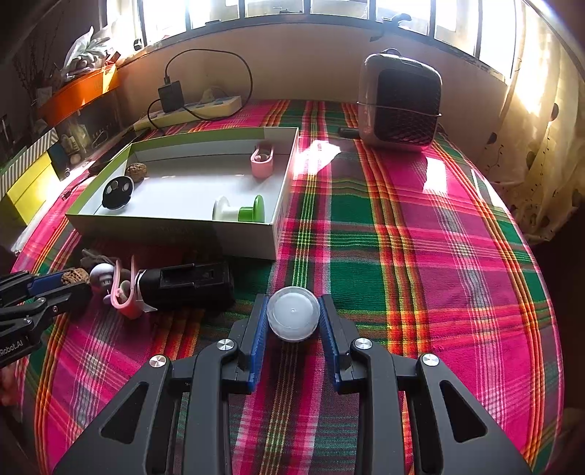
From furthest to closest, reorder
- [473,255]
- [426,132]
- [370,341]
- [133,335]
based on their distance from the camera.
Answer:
[426,132] > [473,255] > [133,335] > [370,341]

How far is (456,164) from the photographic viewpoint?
261 millimetres

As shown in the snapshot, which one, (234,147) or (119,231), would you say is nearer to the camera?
(119,231)

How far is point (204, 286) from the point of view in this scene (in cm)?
11.9

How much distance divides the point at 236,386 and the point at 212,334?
0.06 meters

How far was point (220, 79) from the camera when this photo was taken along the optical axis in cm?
40.3

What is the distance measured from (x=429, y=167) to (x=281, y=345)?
0.28 meters

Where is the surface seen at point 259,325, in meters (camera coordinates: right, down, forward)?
(-0.014, 0.034, 0.091)

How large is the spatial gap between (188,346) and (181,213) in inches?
4.81

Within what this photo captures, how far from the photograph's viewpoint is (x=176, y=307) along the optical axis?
0.427 ft

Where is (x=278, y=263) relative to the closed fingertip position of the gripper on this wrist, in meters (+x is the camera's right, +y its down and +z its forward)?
(-0.009, -0.024, 0.023)

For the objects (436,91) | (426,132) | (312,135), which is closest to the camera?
(436,91)

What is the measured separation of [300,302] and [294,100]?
1.558 ft

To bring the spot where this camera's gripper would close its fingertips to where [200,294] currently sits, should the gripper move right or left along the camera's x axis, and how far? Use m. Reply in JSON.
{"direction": "left", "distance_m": 0.053}

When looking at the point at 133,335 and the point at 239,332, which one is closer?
the point at 239,332

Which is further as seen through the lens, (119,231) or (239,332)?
(119,231)

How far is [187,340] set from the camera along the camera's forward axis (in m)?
0.12

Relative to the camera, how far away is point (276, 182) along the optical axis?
8.19 inches

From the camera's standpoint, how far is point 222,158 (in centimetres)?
24.3

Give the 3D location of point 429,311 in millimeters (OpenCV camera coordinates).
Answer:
(92, 44, 124)

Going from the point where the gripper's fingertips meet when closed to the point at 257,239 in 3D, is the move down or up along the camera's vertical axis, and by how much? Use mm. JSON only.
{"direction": "up", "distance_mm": 40}

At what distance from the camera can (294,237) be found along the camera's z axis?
16.8cm

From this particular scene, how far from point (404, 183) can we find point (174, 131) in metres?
0.40

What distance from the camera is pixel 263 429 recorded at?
86mm

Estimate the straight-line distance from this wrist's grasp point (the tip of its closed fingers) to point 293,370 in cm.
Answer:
3.8

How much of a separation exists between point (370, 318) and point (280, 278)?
0.06m

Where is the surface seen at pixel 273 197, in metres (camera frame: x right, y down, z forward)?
(-0.015, -0.042, 0.195)
